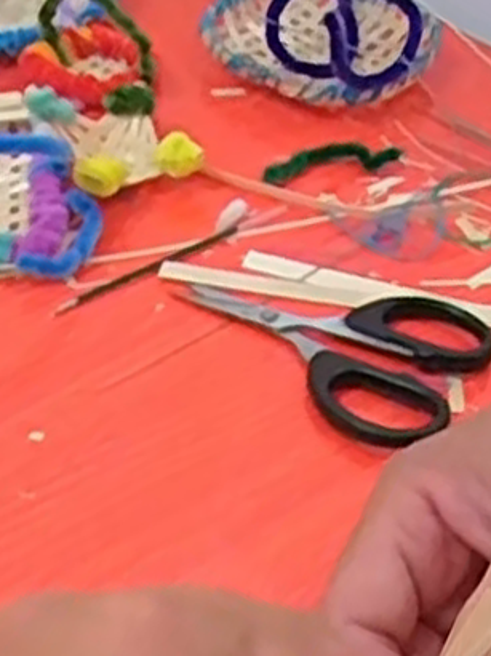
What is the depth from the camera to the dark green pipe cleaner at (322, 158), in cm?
46.8
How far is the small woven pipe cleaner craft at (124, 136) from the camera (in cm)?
44.7
